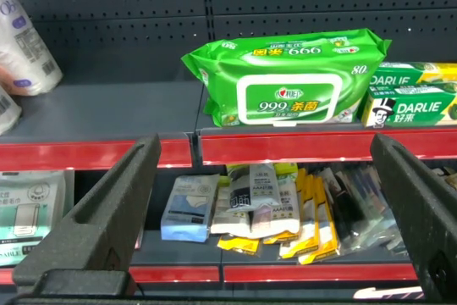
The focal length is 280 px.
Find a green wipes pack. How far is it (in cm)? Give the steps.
Pixel: (283, 80)
Edges: (206, 86), (372, 74)
Apparent size = √((372 - 206)² + (86 - 74)²) = 166 px
Real size ≈ 19.9 cm
Depth = focal length · real size / apparent size = 280 · 19.9 / 166 = 33.6 cm
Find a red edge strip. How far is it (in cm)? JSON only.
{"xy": [79, 156], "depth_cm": 38.2}
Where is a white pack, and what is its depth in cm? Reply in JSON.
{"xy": [13, 54], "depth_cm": 41.0}
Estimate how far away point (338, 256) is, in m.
0.748
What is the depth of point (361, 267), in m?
0.747
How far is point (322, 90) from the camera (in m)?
0.329
